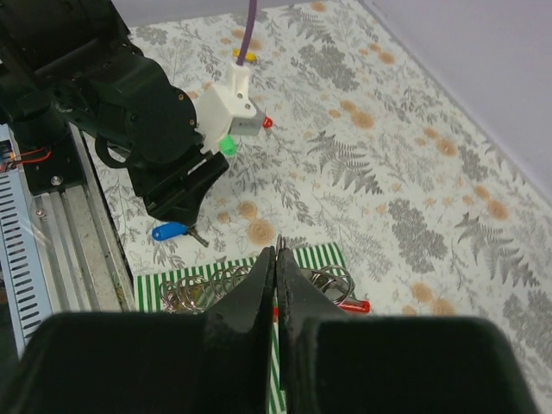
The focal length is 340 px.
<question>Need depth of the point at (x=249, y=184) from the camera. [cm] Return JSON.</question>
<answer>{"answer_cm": 53.0}</answer>
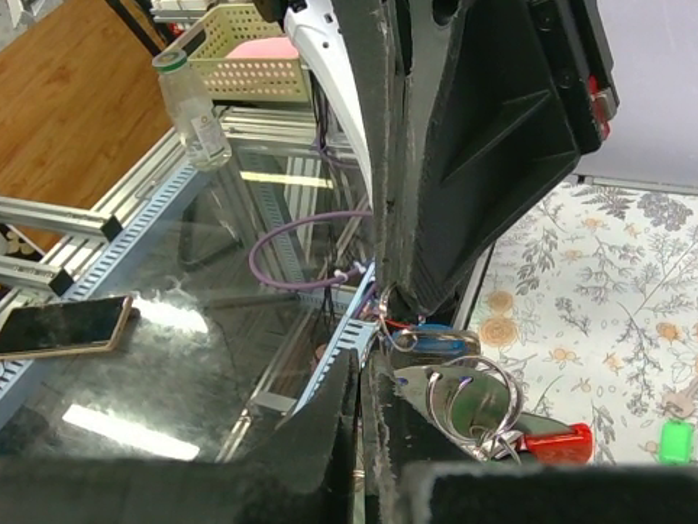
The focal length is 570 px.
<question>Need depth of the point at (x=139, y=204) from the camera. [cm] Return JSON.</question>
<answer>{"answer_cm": 85.0}</answer>
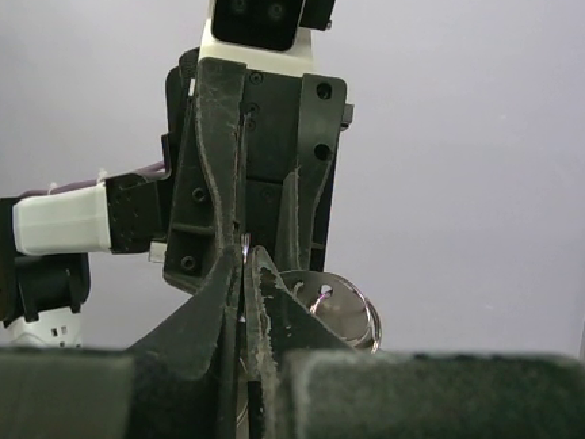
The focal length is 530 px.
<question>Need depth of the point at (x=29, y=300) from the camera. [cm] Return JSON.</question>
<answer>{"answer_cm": 49.7}</answer>
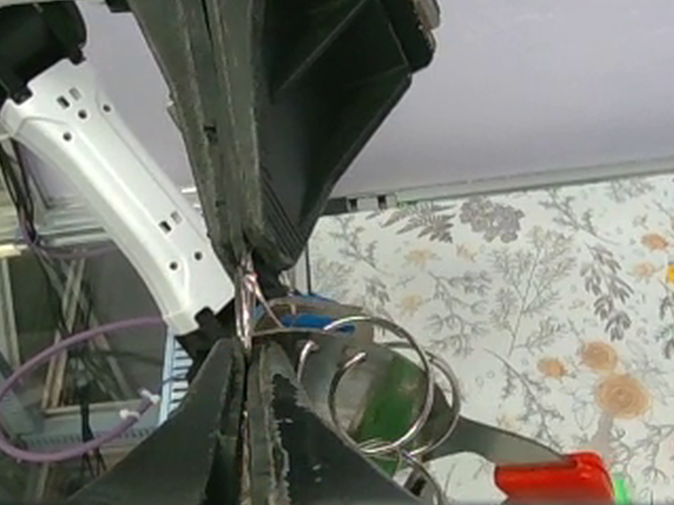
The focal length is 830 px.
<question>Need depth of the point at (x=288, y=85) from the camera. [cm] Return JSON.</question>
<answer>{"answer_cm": 17.6}</answer>
